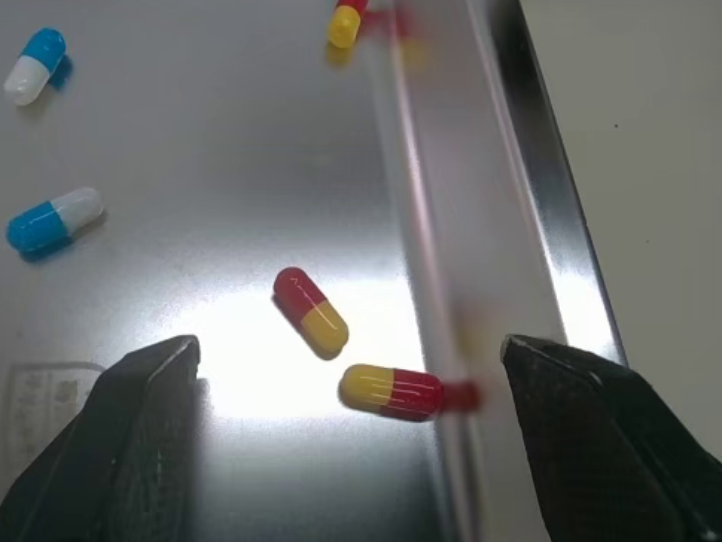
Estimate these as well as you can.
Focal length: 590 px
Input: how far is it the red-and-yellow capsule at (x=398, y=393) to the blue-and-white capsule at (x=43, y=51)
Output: ~11.0cm
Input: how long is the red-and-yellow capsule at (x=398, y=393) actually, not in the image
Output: ~2.0cm
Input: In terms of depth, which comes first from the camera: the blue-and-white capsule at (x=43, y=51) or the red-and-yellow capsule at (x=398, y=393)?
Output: The red-and-yellow capsule
